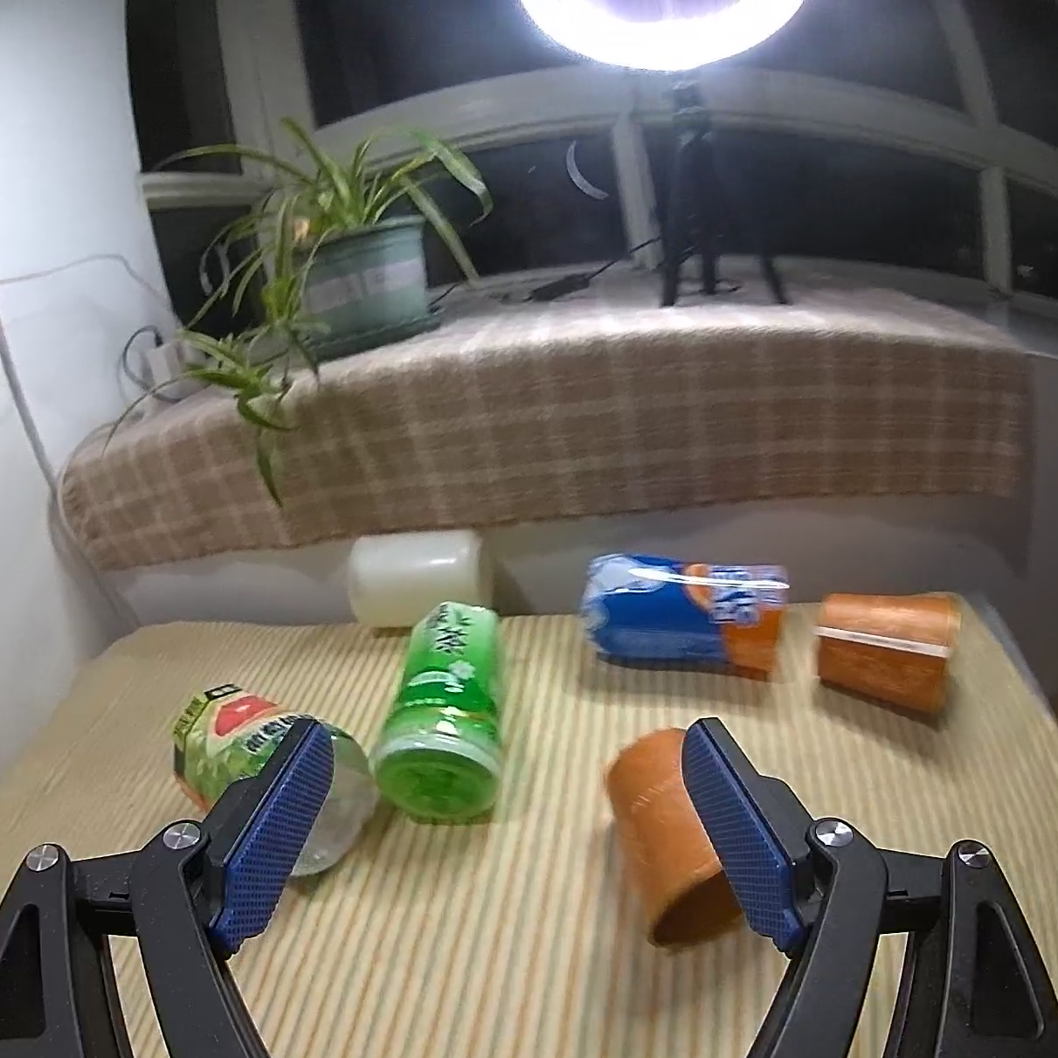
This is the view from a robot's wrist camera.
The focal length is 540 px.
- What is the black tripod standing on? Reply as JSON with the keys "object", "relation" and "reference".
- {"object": "black tripod", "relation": "on", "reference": "plaid cloth"}
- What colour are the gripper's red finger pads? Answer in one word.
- Blue
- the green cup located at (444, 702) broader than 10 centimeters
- no
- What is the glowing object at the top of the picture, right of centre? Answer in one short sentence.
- It is a lit ring light.
